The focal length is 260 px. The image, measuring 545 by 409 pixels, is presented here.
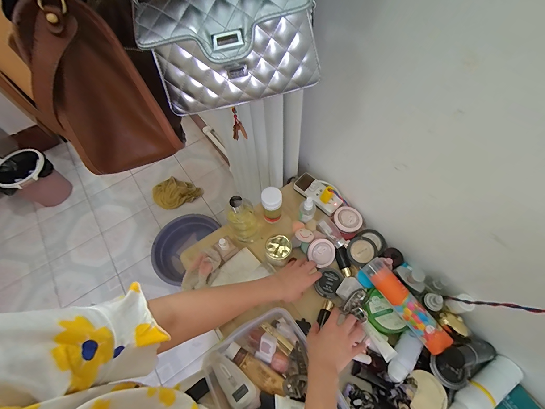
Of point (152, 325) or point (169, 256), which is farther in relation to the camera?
point (169, 256)

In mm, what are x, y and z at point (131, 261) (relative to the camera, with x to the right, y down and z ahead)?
(-804, 324, 1474)

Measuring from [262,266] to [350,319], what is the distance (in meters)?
0.228

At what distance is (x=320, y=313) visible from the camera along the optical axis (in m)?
0.597

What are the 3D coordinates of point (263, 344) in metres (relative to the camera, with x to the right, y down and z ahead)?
(-0.019, 0.284, 0.527)

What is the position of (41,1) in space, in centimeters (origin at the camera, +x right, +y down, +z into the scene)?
(-22.4, -19.7, 25.1)

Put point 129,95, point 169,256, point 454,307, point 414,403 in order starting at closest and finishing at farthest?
point 129,95 < point 414,403 < point 454,307 < point 169,256

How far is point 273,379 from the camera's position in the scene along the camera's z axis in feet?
1.668

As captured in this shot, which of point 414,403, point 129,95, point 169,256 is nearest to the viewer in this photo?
point 129,95

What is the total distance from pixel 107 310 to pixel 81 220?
1695 millimetres

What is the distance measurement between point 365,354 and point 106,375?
1.589 ft

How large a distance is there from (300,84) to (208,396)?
578 millimetres

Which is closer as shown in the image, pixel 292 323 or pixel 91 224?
pixel 292 323

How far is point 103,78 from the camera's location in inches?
11.85

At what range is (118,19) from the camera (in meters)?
0.382

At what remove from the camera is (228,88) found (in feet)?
1.146

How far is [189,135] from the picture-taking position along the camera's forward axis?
2.117m

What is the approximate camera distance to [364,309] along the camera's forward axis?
564 mm

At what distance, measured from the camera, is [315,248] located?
0.639 m

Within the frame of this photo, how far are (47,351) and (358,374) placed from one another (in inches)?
20.94

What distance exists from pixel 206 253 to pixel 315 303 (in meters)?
0.297

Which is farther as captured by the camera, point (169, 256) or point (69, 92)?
point (169, 256)

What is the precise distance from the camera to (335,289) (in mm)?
621
